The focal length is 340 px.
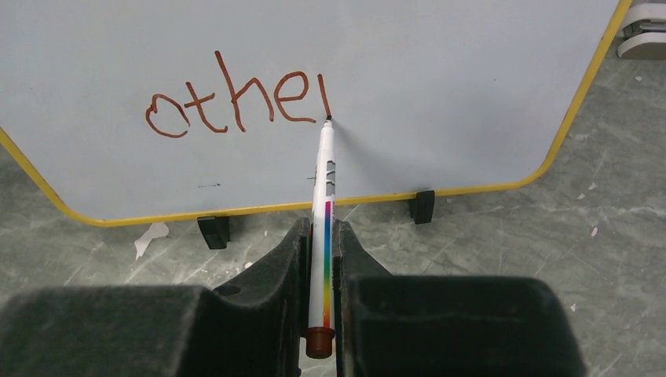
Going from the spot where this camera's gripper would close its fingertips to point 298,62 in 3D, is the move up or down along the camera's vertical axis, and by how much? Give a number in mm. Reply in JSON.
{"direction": "up", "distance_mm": 85}

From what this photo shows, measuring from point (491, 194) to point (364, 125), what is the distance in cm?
14.4

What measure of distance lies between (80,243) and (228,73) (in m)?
0.200

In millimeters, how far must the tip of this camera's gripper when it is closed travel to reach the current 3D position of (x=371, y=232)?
133

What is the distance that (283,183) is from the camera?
23.7 centimetres

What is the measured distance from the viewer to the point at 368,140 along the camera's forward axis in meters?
0.219

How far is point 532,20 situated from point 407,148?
9.7cm

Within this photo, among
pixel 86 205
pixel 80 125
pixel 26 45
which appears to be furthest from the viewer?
pixel 86 205

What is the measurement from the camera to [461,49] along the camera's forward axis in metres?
0.183

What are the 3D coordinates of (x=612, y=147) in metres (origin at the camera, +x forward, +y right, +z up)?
(0.301, 0.244, 0.035)

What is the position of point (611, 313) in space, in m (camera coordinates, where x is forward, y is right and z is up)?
(0.277, 0.224, -0.104)

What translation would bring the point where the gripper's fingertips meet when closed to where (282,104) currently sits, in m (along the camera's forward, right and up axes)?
(0.048, -0.027, 0.067)

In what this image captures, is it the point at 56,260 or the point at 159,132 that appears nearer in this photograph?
the point at 159,132

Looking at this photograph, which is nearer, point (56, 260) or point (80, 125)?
point (80, 125)

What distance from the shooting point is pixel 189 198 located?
239mm

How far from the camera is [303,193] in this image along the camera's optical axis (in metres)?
0.244

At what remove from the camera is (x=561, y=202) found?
29.0 cm

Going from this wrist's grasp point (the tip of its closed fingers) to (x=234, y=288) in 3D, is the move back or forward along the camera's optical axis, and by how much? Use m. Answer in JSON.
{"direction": "back", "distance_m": 0.071}

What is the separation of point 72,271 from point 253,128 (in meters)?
0.196

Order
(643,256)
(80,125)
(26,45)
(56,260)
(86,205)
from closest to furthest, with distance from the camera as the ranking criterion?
(26,45)
(80,125)
(86,205)
(56,260)
(643,256)

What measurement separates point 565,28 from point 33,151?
31.3 centimetres

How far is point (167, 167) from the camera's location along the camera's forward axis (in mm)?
221

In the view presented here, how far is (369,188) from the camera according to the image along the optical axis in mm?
246

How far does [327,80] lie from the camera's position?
0.622ft

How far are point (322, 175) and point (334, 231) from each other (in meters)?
0.034

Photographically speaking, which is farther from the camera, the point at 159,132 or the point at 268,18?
the point at 159,132

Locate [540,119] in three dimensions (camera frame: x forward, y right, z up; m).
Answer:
(0.218, 0.130, 0.043)
